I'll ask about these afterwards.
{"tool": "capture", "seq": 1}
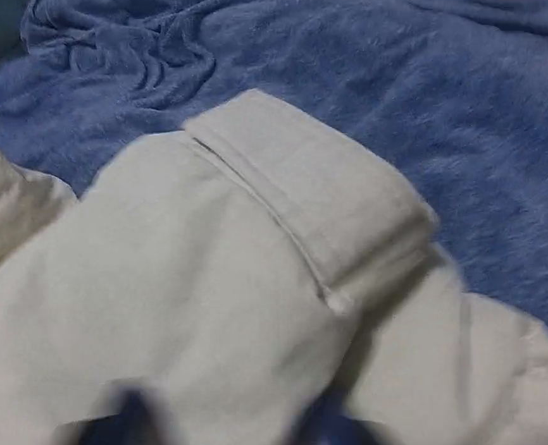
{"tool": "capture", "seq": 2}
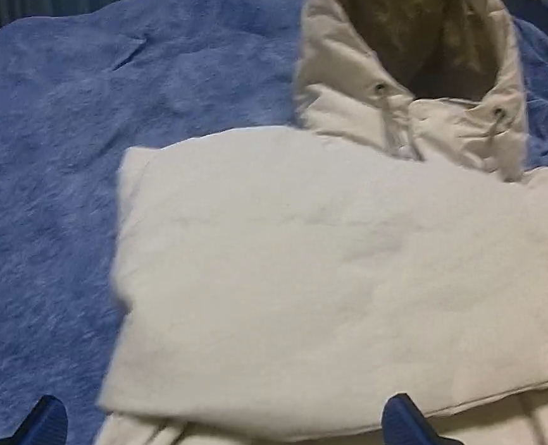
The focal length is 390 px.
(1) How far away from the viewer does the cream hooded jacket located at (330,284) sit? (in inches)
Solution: 6.6 in
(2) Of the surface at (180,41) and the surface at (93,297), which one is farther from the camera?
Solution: the surface at (180,41)
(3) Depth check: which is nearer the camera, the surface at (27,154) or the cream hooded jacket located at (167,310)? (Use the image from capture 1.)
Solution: the cream hooded jacket located at (167,310)
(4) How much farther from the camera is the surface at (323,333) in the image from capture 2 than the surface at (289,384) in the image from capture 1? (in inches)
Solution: 2.0 in
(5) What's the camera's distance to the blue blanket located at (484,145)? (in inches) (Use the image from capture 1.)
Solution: 8.6 in
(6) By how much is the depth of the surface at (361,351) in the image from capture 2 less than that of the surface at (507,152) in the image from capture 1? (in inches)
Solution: 2.5 in
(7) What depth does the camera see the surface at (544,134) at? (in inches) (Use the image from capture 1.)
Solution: 8.1 in
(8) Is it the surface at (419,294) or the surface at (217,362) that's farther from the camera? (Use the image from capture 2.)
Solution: the surface at (419,294)
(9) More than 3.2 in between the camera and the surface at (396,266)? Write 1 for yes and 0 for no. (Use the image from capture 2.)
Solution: 1
